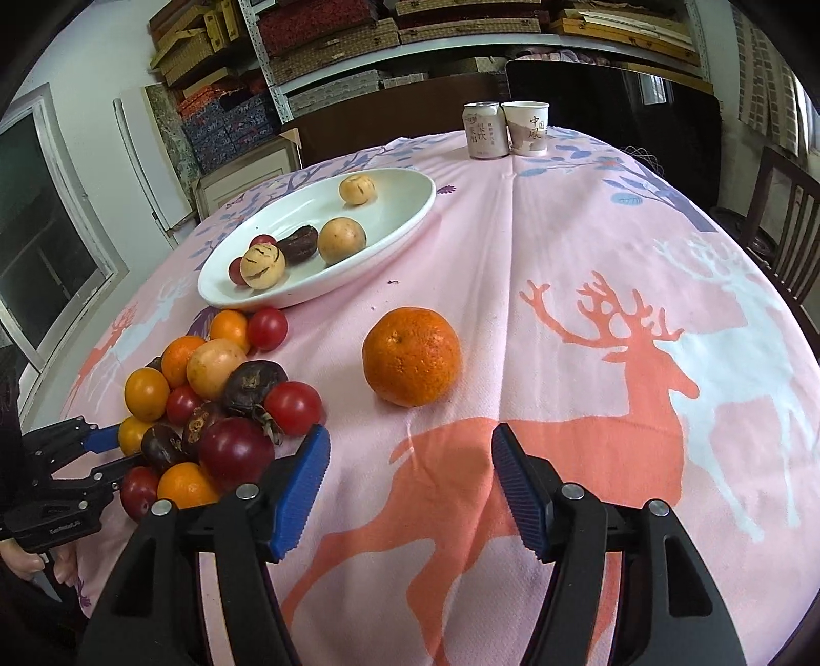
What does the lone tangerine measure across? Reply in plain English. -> Best guess: 1.8 in.
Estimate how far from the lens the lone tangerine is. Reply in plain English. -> Somewhere near 5.2 in.
